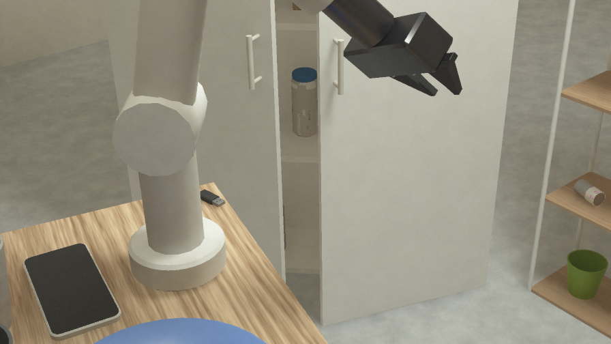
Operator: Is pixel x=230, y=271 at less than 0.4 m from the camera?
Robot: no
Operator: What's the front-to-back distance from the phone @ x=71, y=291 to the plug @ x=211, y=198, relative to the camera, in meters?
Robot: 0.157
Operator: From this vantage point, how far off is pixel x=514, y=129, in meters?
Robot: 2.564
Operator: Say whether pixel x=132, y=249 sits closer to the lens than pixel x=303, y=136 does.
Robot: yes
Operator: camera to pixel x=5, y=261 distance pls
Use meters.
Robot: 0.787
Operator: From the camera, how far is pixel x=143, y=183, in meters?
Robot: 0.830
